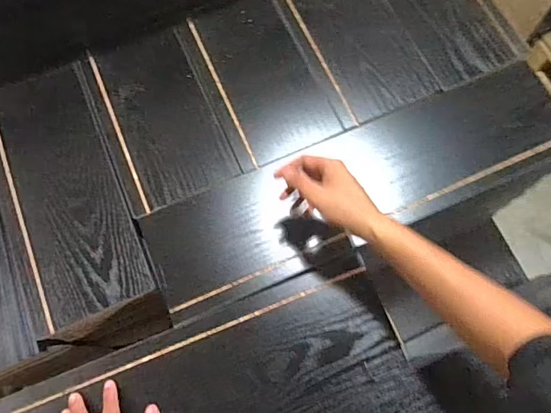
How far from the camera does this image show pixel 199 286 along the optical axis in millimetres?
631

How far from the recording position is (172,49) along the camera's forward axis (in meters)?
0.75

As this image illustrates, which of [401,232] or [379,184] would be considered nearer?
[401,232]

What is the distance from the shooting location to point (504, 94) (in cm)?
66.7

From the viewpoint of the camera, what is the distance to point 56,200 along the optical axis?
674mm

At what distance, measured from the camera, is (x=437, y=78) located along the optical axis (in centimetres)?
68.6

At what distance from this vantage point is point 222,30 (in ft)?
2.43

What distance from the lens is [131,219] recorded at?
659 mm

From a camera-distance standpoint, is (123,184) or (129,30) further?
(129,30)

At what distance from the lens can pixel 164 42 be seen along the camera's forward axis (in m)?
0.75

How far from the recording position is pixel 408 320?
0.92m

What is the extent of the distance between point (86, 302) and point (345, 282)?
36.9 cm

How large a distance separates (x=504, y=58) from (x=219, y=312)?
0.61m

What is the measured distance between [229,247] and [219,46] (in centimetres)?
34.7

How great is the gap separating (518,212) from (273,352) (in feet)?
3.57

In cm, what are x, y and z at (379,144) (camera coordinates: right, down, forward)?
(16.7, -9.9, 67.1)

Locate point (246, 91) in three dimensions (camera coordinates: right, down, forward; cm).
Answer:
(-4.8, -19.3, 71.6)

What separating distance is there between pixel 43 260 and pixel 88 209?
0.10m

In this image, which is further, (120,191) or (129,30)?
(129,30)

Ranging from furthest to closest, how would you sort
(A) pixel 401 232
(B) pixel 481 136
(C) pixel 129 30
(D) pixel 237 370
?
(C) pixel 129 30, (B) pixel 481 136, (D) pixel 237 370, (A) pixel 401 232

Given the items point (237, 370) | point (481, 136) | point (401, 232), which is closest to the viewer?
point (401, 232)

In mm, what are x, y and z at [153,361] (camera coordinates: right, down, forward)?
(-168, 214, 601)

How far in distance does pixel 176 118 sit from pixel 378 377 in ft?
1.65
